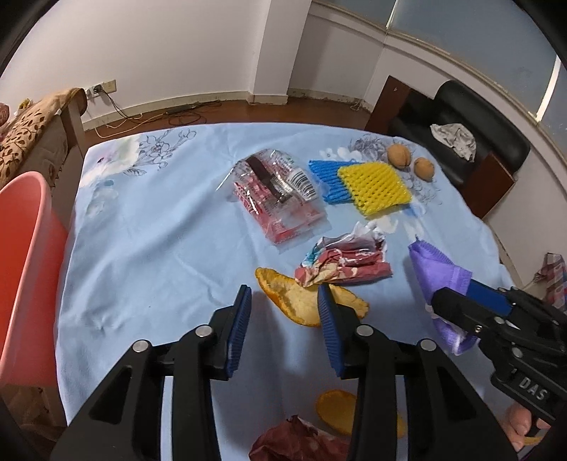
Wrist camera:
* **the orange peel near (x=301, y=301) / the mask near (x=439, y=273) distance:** 9 centimetres
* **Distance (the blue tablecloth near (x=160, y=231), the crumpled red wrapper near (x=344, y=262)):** 13 centimetres
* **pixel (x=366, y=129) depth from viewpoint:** 123 centimetres
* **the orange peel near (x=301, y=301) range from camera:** 13 centimetres
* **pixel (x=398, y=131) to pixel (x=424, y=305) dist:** 114 centimetres
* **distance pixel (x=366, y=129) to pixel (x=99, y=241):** 147 centimetres
